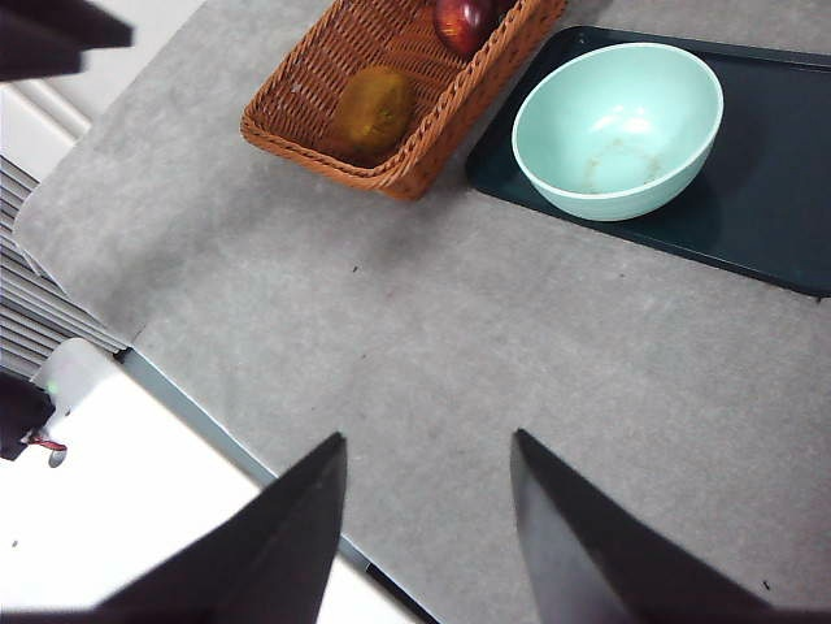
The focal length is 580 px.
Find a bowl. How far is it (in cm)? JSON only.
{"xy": [618, 130], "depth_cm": 40.2}
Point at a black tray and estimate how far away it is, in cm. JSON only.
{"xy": [781, 208], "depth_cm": 34.0}
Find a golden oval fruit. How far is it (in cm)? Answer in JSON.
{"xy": [374, 111], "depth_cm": 44.8}
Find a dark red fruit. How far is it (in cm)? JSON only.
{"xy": [462, 20], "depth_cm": 44.3}
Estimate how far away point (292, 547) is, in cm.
8.7
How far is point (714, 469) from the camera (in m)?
0.297
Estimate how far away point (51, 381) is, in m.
0.525
